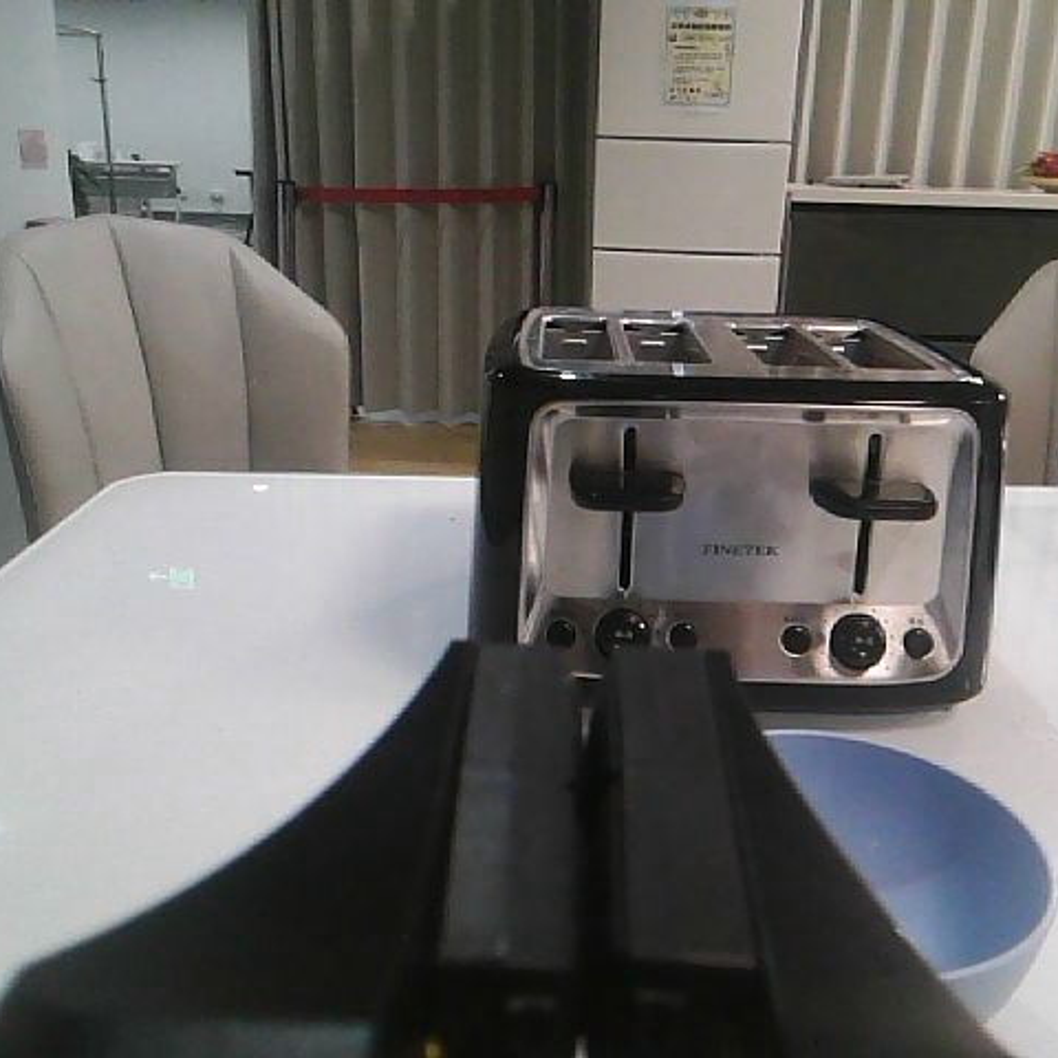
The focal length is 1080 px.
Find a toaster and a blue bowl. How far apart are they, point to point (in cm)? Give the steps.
Toaster: pixel (743, 508), depth ≈ 52.0 cm
Blue bowl: pixel (942, 871), depth ≈ 39.4 cm
Gap across the image ≈ 13.9 cm
Depth gap = 52.0 - 39.4 = 12.6 cm
Distance = √(gap across the image² + depth gap²) = √(13.9² + 12.6²) = 18.8 cm
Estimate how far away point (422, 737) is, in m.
0.097
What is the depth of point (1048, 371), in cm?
169.7
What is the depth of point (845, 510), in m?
0.500
